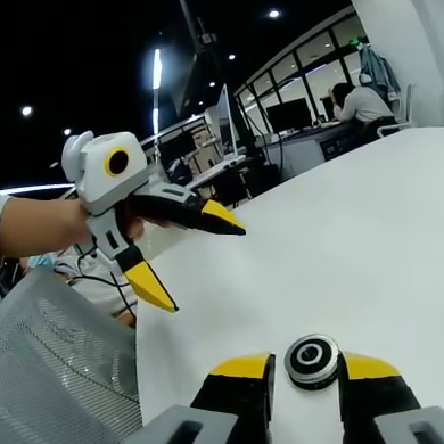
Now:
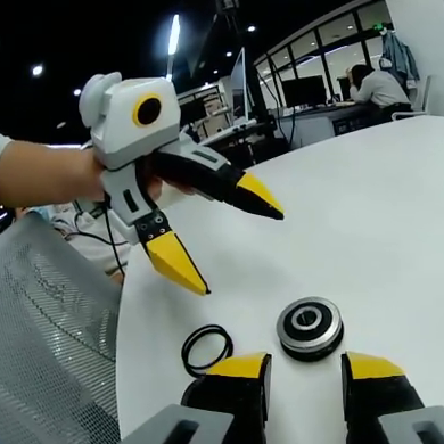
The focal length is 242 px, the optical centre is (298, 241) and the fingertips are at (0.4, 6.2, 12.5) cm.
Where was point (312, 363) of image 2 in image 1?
[316, 391]
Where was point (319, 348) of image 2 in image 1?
[321, 379]
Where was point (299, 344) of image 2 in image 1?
[305, 377]
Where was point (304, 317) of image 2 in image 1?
[307, 352]
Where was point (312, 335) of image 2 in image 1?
[315, 368]
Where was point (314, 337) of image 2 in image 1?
[317, 370]
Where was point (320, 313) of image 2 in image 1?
[321, 349]
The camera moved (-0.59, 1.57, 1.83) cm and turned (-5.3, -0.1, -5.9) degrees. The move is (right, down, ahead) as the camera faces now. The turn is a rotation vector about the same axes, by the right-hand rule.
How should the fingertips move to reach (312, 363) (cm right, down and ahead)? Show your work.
Same point in image 1: (316, 391)
Lens distortion: too large to triangulate
Depth ≈ 13.6 cm
Right of the camera ≈ 0.9 cm
Down from the camera ≈ 7.6 cm
From the fingertips = (right, down, depth) − fingertips = (0.9, 7.6, 13.6) − (0.4, 6.2, 12.5) = (0.5, 1.4, 1.1) cm
Would closing now pinch that exact spot? maybe
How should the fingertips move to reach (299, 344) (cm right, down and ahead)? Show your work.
Same point in image 1: (305, 377)
Lens distortion: too large to triangulate
Depth ≈ 13.3 cm
Right of the camera ≈ 0.1 cm
Down from the camera ≈ 6.1 cm
From the fingertips = (right, down, depth) − fingertips = (0.1, 6.1, 13.3) − (0.4, 6.2, 12.5) = (-0.3, -0.1, 0.8) cm
Would closing now pinch that exact spot? maybe
